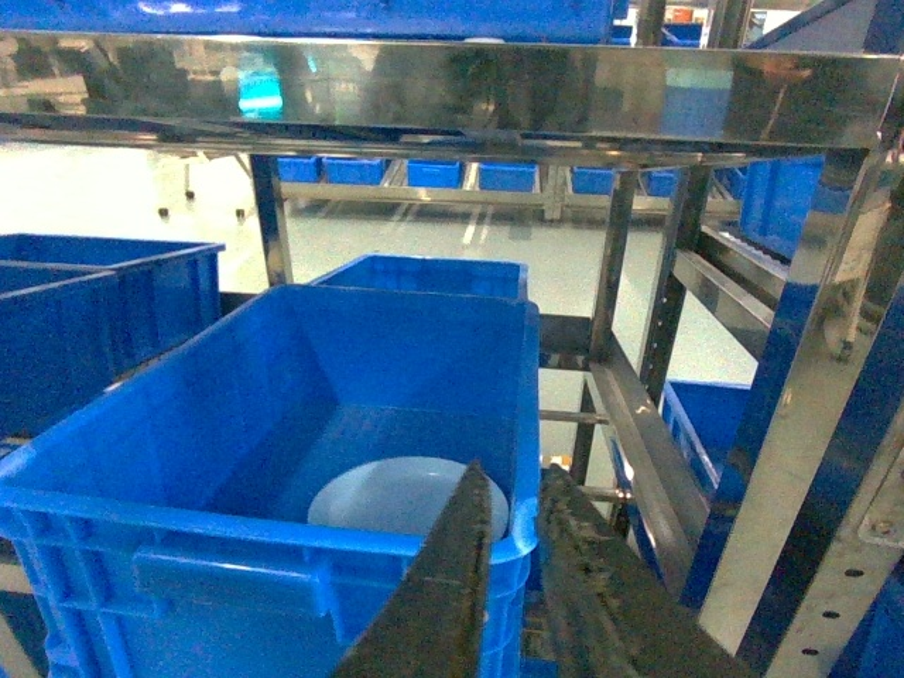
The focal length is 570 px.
Which direction and how far sideways to align the fingertips with the shiny stainless-steel rack seen at (x=817, y=318)?
Options: right 175 mm | left 175 mm

right 175 mm

how much further forward from the fingertips to the shiny stainless-steel rack seen at (x=817, y=318)
Options: 132 mm | 188 mm

188 mm

